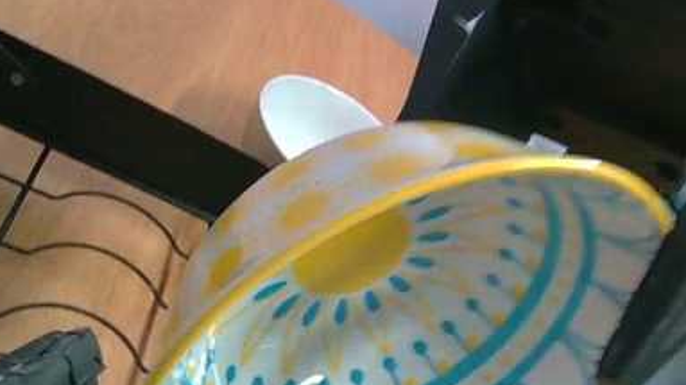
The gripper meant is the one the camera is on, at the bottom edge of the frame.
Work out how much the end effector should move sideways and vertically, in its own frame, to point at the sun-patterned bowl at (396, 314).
0.9 cm left and 4.8 cm down

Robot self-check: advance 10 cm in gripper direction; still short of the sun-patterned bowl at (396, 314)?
nope

